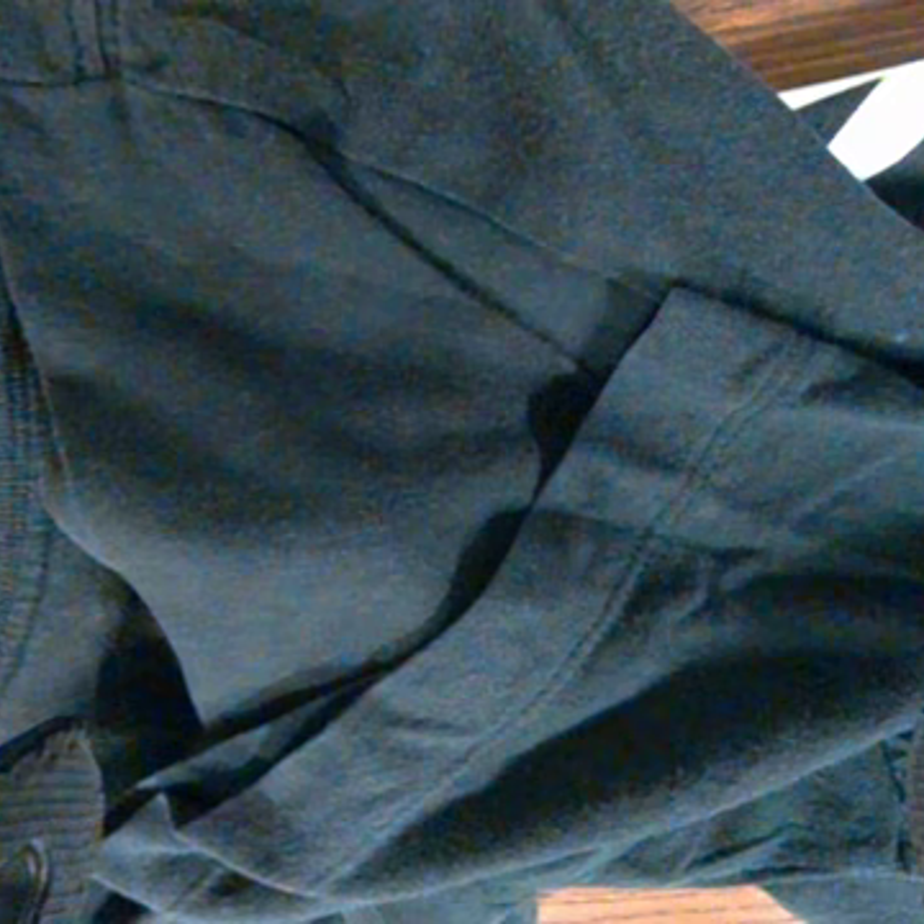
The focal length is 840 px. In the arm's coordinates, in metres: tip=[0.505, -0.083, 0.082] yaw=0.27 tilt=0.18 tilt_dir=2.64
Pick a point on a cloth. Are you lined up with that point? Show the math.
Cloth: at (519, 470)
Where the gripper would land: (539, 574)
Offset right in the picture ≈ -0.005 m
Offset up in the picture ≈ 0.015 m
Picture right, in the arm's axes = (cos(yaw), sin(yaw)) = (cos(0.27), sin(0.27)) = (0.964, 0.267)
Picture up, in the arm's axes = (-sin(yaw), cos(yaw)) = (-0.267, 0.964)
Move = offset right × picture right + offset up × picture up = -0.005 × (0.964, 0.267) + 0.015 × (-0.267, 0.964) = (-0.009, 0.013) m
Goal = tip + move = (0.505, -0.083) + (-0.009, 0.013) = (0.496, -0.070) m
Distance to move = √((-0.009)² + 0.013²) = 0.016 m
Lined up (within 0.02 m)? 0.016 < 0.02, so yes
